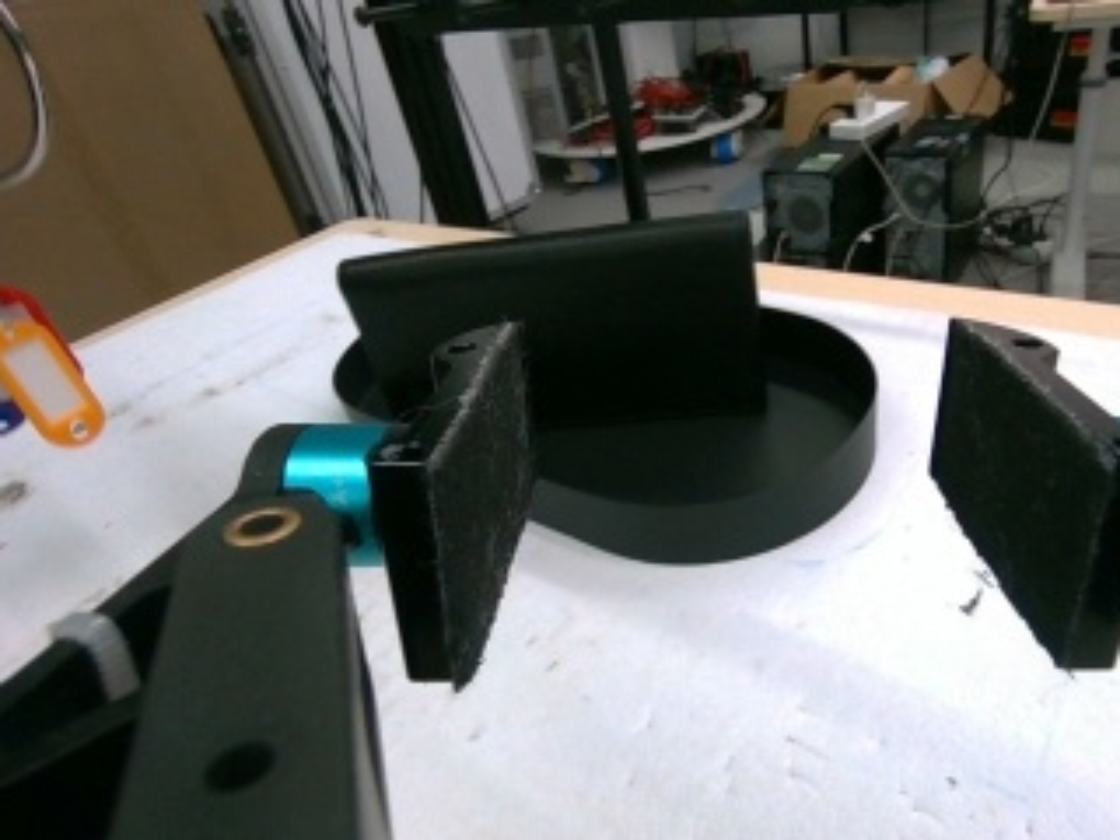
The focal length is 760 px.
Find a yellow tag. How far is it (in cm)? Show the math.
Pixel: (33, 369)
Opposite edges: (4, 323), (83, 443)
Apparent span = √((83 − 4)² + (443 − 323)²) = 144 px
Actual span ≈ 4.5 cm
Depth = focal length × actual span ÷ apparent span = 760 × 4.5 ÷ 144 = 23.8 cm
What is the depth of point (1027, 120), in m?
2.516
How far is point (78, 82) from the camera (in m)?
1.520
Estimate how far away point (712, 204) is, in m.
2.700
